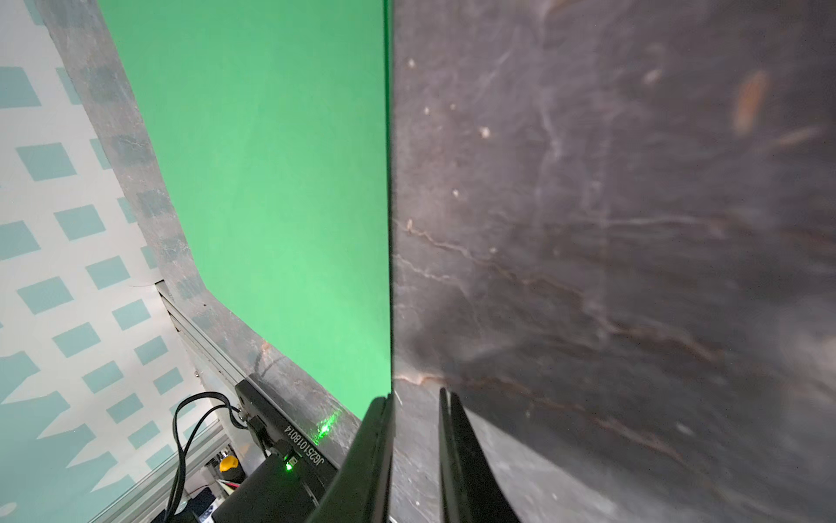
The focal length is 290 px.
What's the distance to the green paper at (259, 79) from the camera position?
Roughly 98 millimetres.
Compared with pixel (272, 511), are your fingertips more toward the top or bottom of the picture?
Top.
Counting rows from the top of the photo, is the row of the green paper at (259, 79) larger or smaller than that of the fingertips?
Smaller.
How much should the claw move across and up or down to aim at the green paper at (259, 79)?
Left: 52 millimetres, then up: 93 millimetres.
